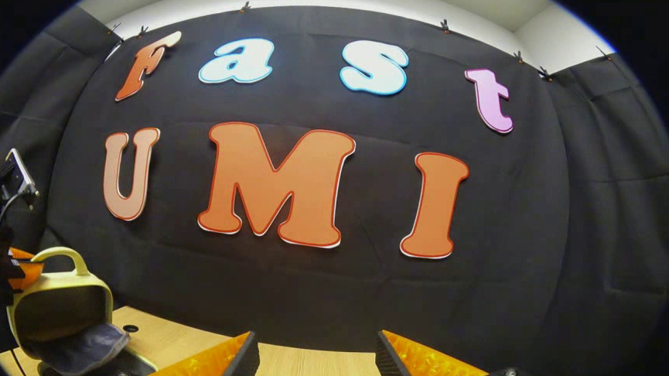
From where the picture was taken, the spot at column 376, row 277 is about 23 inches away.
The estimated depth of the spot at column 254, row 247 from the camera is 23 inches.
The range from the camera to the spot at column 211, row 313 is 23 inches.
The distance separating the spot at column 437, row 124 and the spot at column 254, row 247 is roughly 23 inches.
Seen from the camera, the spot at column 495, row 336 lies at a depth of 22 inches.
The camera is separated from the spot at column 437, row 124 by 24 inches.
